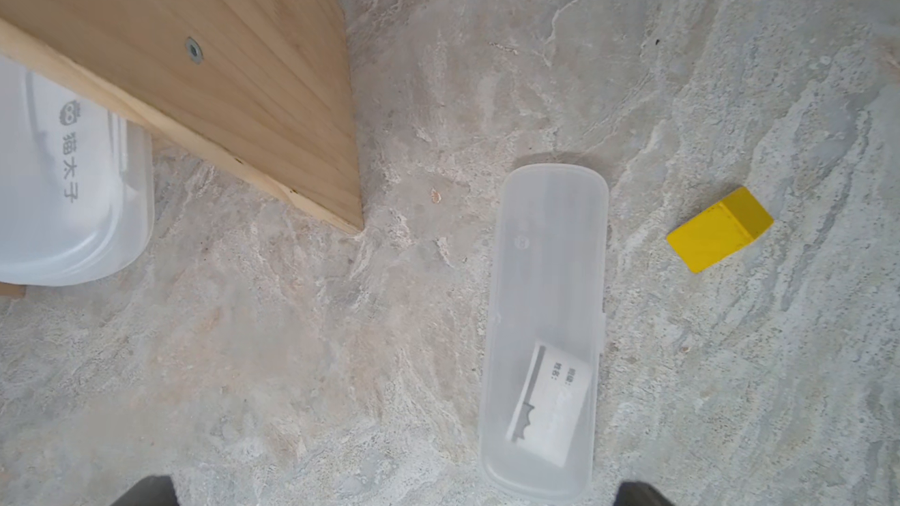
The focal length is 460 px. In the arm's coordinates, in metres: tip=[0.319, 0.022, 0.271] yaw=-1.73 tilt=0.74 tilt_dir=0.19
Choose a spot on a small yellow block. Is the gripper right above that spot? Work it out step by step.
Small yellow block: at (736, 220)
Spot straight below the gripper: (495, 394)
Gap right in the picture ≈ 0.154 m
Gap up in the picture ≈ 0.103 m
Picture right, in the arm's axes = (cos(yaw), sin(yaw)) = (cos(-1.73), sin(-1.73)) = (-0.159, -0.987)
Picture up, in the arm's axes = (-sin(yaw), cos(yaw)) = (0.987, -0.159)
Move = gap right × picture right + gap up × picture up = 0.154 × (-0.159, -0.987) + 0.103 × (0.987, -0.159) = (0.077, -0.168) m
Target = tip + move = (0.319, 0.022) + (0.077, -0.168) = (0.396, -0.146) m
Distance to move = √(0.077² + (-0.168)²) = 0.185 m
Lined up (within 0.02 m)? 0.185 ≥ 0.02, so no
